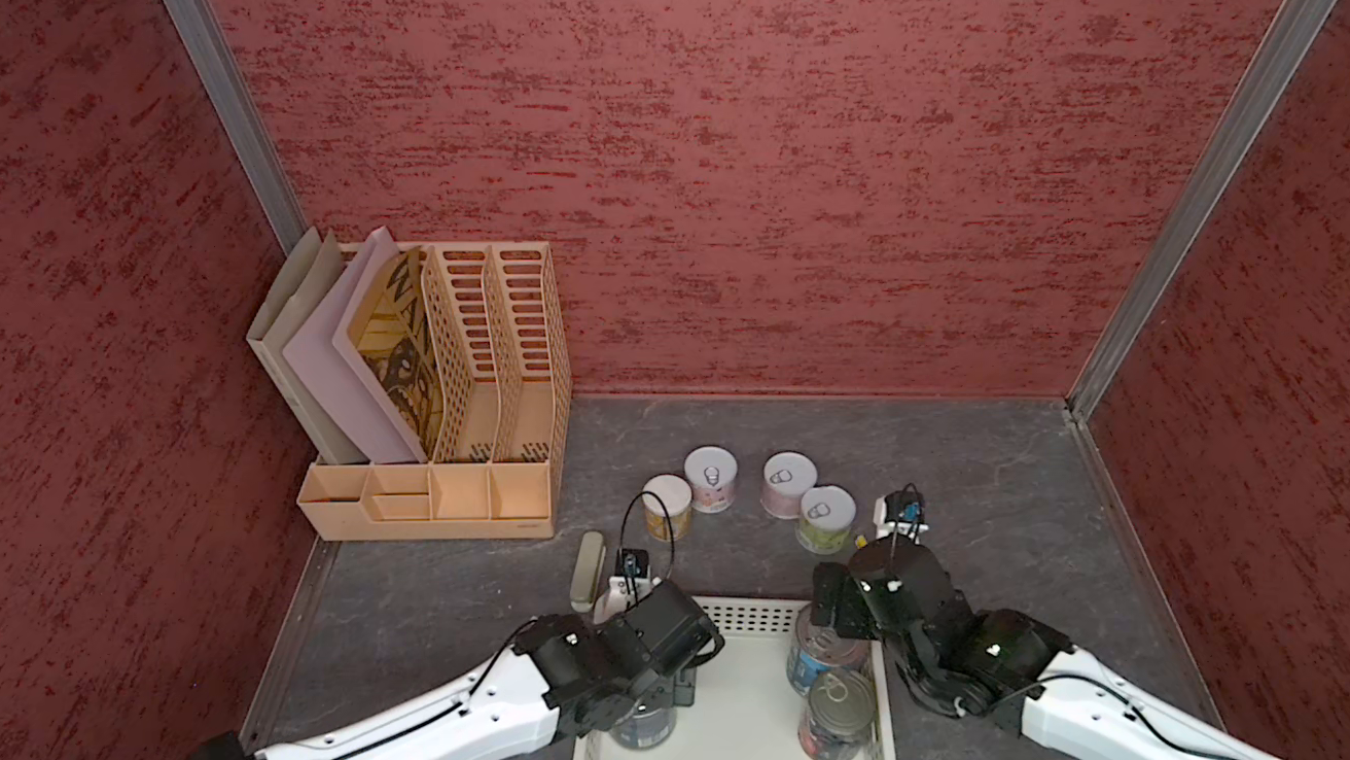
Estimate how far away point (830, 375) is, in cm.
124.0
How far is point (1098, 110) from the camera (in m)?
0.901
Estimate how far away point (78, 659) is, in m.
0.680
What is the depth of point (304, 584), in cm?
106.4
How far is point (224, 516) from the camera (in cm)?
89.8
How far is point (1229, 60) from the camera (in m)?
0.859
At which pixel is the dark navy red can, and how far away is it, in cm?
(841, 719), 79.2 cm
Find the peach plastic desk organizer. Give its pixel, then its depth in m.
(428, 387), 1.078 m
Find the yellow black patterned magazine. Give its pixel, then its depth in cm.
(395, 333), 100.8 cm
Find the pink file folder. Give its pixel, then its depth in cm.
(312, 347), 90.0 cm
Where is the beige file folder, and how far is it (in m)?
(318, 266), 0.960 m
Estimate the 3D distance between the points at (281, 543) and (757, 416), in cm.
72.3
